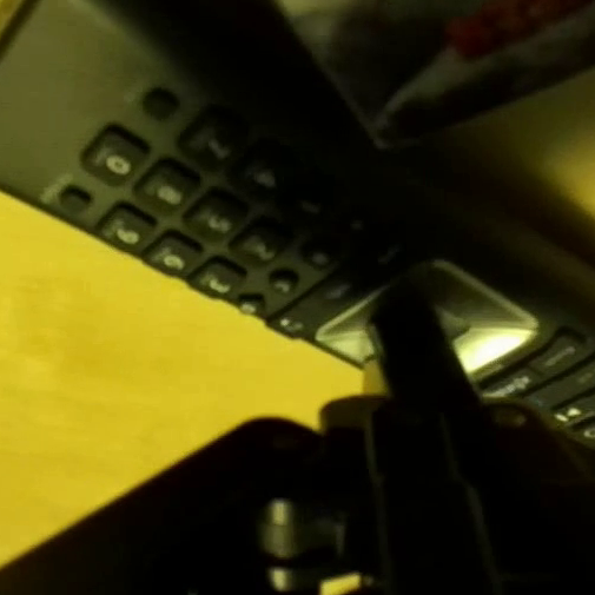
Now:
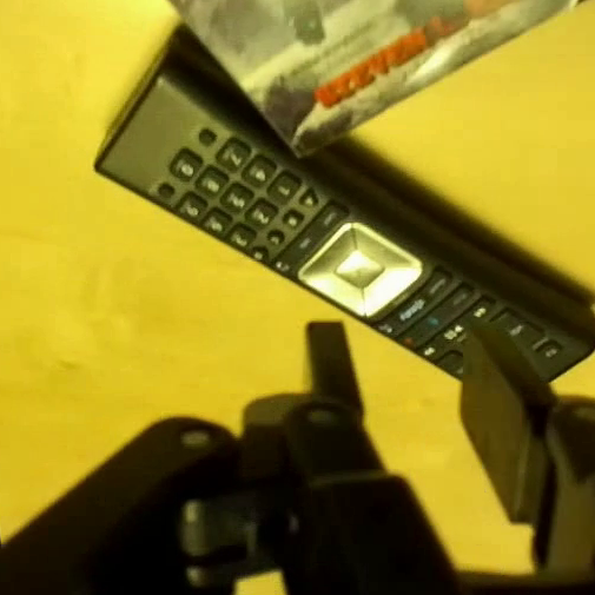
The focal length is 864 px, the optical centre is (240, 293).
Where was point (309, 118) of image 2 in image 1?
[422, 77]
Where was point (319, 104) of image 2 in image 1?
[453, 50]
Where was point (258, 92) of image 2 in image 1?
[320, 19]
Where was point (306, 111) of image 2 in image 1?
[421, 63]
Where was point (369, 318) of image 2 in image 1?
hidden
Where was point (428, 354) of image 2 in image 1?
hidden
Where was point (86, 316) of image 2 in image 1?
out of view
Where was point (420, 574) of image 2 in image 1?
on the gripper
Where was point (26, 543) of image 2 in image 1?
on the gripper
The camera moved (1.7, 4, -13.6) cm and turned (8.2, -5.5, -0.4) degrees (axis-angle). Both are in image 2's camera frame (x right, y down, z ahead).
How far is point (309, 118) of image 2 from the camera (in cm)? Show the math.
In image 1: (422, 77)
Lens distortion: small
With the camera's turn undone = (422, 77) rotated by (-8.2, 5.5, 0.4) degrees = (506, 203)
Parallax in x = 506 - 309 = 197 px
Pixels from centre = 506 - 240 = 266 px
Depth = (focal length · move right - pixels from centre · move ahead) / parallax = (864 · 1.7 - 266 · (-13.6)) / 197 = (1468.8 - (-3617.6)) / 197 = 5086.4 / 197 = 25.8 cm
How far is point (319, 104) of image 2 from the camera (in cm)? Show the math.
In image 1: (453, 50)
Lens distortion: small
With the camera's turn undone = (453, 50) rotated by (-8.2, 5.5, 0.4) degrees = (537, 176)
Parallax in x = 537 - 319 = 218 px
Pixels from centre = 537 - 240 = 297 px
Depth = (focal length · move right - pixels from centre · move ahead) / parallax = (864 · 1.7 - 297 · (-13.6)) / 218 = (1468.8 - (-4039.2)) / 218 = 5508 / 218 = 25.3 cm
